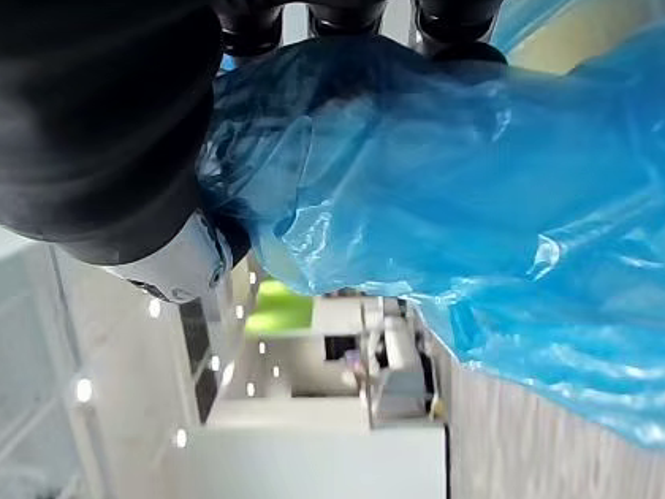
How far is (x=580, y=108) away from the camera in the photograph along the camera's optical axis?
0.088m

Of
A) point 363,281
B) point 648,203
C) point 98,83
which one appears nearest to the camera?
point 98,83

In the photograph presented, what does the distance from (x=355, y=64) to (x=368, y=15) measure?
1.5 centimetres

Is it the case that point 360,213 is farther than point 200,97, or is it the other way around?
point 360,213

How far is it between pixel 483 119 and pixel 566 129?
0.013m

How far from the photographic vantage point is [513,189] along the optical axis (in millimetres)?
97

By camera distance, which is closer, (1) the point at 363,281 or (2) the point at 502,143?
(2) the point at 502,143

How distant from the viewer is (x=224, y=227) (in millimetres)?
108

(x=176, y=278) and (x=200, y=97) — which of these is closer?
(x=200, y=97)

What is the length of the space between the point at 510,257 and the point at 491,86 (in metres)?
0.033

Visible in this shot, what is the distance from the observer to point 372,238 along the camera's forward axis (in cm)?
10.4

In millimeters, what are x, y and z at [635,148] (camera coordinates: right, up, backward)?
(50, 17, -88)

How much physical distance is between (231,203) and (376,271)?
36 millimetres

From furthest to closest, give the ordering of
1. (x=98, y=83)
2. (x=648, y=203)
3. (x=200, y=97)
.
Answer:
(x=648, y=203)
(x=200, y=97)
(x=98, y=83)

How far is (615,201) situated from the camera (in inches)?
3.72

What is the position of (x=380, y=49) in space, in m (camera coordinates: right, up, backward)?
(0.010, 0.041, -0.099)

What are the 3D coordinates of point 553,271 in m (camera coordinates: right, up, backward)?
(0.042, -0.004, -0.100)

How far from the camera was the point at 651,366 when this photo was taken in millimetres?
101

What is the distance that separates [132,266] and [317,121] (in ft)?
0.167

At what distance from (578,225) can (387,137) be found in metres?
0.039

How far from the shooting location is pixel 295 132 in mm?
102

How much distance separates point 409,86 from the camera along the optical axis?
0.096m

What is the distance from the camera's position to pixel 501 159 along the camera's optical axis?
0.313 ft
